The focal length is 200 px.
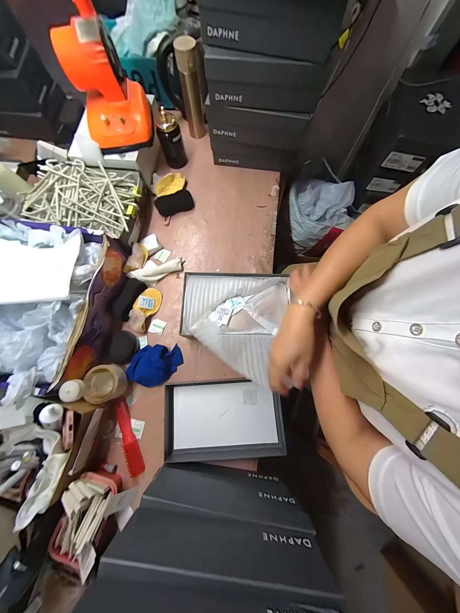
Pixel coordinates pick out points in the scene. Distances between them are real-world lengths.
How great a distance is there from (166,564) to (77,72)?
101.3 cm

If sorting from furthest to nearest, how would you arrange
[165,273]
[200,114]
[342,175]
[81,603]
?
1. [342,175]
2. [200,114]
3. [165,273]
4. [81,603]

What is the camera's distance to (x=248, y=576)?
25.0cm

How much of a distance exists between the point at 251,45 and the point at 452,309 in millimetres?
686

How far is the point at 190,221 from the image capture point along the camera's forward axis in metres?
0.701

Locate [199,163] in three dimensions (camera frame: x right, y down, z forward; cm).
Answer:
(-11.8, -54.1, 75.8)

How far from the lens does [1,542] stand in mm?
374

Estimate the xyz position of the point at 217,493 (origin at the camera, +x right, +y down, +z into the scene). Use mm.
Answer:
(-25, 373, 399)

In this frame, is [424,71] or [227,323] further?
[424,71]

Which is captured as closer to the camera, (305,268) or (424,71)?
(305,268)

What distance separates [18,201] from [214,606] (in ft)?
3.209

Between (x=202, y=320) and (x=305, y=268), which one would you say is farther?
(x=202, y=320)

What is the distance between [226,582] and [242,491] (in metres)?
0.180

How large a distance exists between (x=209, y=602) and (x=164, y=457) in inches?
12.59

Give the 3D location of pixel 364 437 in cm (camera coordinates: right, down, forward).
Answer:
(18.3, 18.0, 27.3)

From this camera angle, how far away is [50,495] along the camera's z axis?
40.8 centimetres

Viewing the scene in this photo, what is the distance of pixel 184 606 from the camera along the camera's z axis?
220 millimetres

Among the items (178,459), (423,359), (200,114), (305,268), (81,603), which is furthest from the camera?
(200,114)

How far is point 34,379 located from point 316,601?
22.86 inches

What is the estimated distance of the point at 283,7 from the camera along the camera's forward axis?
39.2cm

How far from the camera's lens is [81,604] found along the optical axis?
0.218m

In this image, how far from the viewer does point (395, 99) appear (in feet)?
2.195

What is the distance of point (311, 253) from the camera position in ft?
3.276
